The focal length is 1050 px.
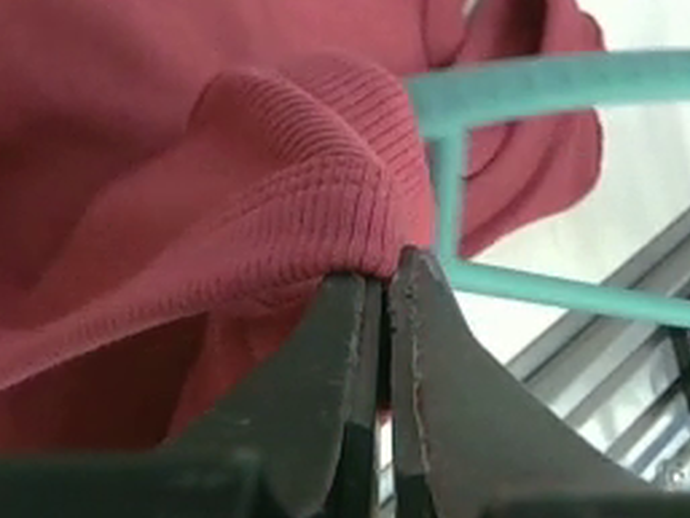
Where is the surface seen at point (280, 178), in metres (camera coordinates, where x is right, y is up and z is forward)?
(-0.009, 0.011, 0.144)

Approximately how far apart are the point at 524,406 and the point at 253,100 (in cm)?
8.2

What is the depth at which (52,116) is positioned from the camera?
0.248 meters

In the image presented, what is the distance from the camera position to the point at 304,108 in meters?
0.150

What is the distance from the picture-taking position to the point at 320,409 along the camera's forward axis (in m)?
0.090

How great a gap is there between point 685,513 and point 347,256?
9.9cm

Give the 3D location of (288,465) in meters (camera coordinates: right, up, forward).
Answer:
(-0.004, -0.015, 0.078)

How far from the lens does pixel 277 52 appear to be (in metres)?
0.309

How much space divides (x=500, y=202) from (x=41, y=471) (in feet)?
1.140

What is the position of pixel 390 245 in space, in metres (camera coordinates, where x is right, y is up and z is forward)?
(0.006, 0.002, 0.134)

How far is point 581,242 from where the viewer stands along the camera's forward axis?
0.450m

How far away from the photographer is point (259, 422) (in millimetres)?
87

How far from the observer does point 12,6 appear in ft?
0.764

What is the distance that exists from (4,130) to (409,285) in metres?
0.148

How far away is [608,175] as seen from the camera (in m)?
0.459

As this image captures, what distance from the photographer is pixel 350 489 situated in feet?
0.243
